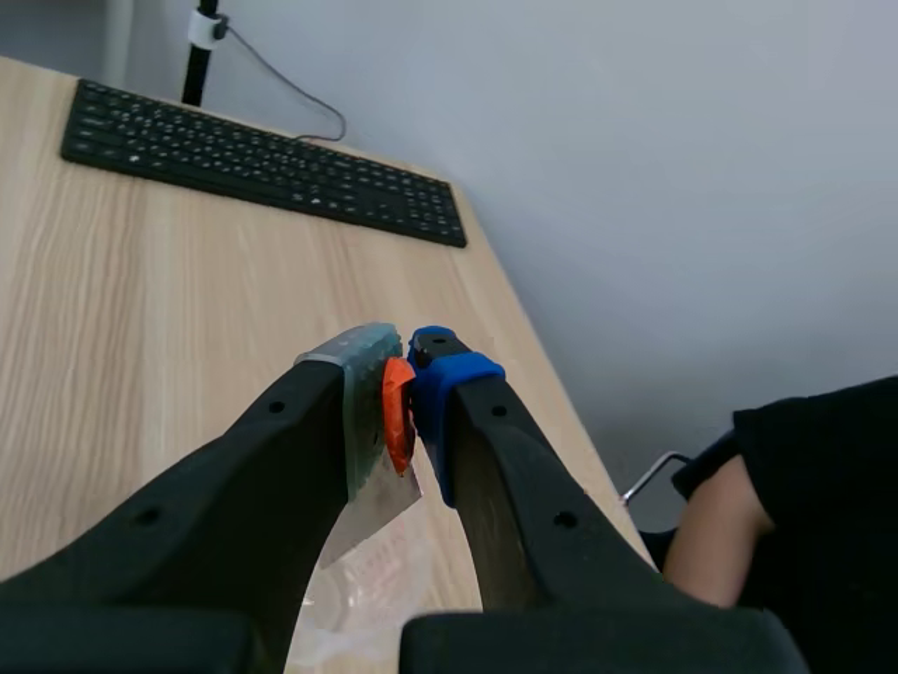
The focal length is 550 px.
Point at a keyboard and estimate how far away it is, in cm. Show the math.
Pixel: (119, 132)
Edge pixels: (70, 118), (462, 226)
Size in the image = sqrt((462 - 70)^2 + (226 - 118)^2) = 407 px
Real size ≈ 41.1 cm
Distance = focal length * real size / size in the image = 550 * 41.1 / 407 = 55.5 cm
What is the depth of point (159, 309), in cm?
42.0
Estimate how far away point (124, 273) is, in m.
0.43
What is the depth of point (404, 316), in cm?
54.8
